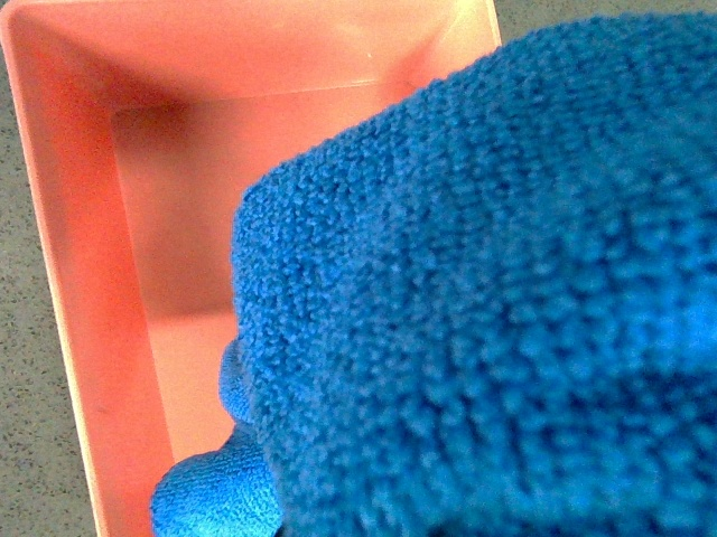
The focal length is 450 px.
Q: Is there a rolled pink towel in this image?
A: Nope
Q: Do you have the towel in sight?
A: Yep
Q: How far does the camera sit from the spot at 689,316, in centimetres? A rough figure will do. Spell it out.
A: Six centimetres
